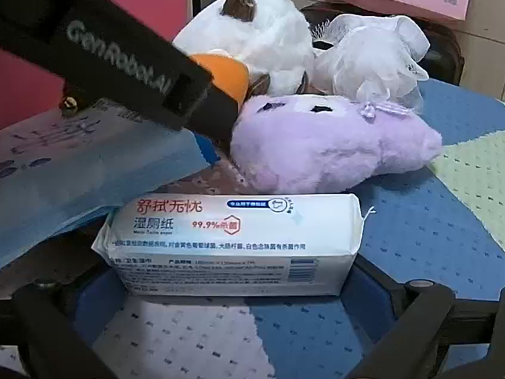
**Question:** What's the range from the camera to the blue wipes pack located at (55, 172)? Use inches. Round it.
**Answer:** 5 in.

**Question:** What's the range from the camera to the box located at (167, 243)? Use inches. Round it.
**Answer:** 5 in.

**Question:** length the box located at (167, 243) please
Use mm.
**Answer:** 77 mm.

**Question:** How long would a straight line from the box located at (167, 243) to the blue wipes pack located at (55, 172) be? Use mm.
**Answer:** 47 mm.

